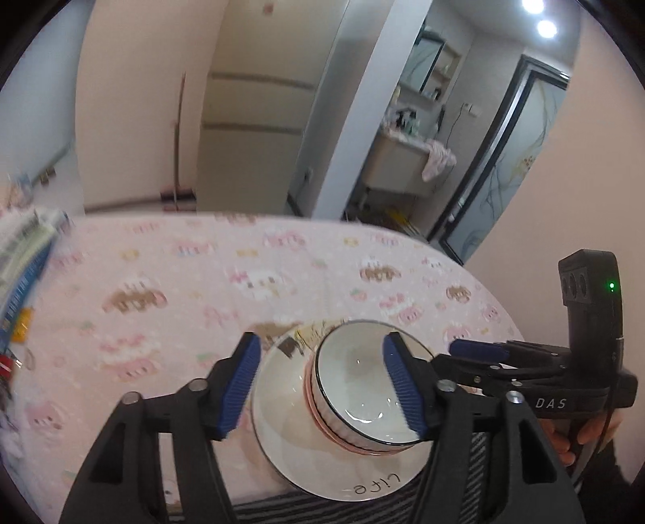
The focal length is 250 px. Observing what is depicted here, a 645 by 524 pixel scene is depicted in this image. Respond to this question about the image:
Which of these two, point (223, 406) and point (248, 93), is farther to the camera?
point (248, 93)

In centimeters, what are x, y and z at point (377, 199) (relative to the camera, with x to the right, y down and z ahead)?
(55.2, -72.4, 236.4)

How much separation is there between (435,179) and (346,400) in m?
2.053

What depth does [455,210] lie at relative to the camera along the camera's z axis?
80.87 inches

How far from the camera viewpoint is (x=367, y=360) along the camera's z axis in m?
0.189

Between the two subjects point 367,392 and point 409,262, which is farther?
point 409,262

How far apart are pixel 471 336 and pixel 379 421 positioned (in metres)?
0.370

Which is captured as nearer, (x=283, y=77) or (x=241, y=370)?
(x=241, y=370)

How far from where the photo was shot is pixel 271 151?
1110mm

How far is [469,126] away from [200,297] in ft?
7.621

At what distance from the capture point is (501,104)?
1.266 metres

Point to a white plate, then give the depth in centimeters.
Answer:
(278, 419), 20.7 centimeters

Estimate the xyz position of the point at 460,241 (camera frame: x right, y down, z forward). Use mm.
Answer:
(1308, -288, 2068)

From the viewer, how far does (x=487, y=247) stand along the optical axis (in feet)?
2.151

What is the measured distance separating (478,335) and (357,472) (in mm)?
373

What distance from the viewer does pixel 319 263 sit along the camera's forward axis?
1.387 ft

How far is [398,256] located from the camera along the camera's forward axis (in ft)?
1.706

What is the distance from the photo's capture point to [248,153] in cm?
106.6
